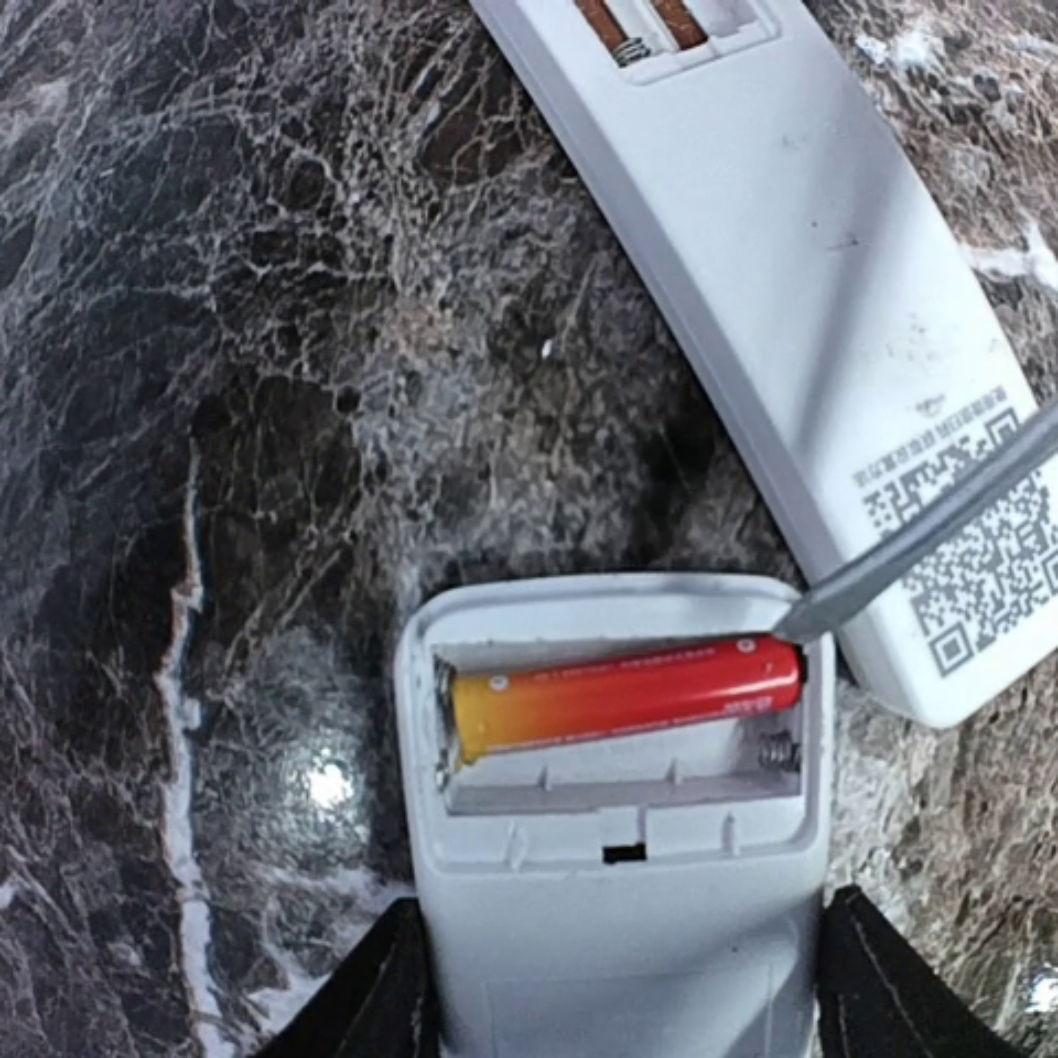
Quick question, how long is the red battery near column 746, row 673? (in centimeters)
4.2 cm
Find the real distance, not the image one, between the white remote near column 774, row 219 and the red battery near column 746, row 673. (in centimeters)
5.4 cm
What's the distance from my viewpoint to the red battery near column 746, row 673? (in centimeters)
8.9 cm
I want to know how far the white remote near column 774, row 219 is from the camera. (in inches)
3.2 in
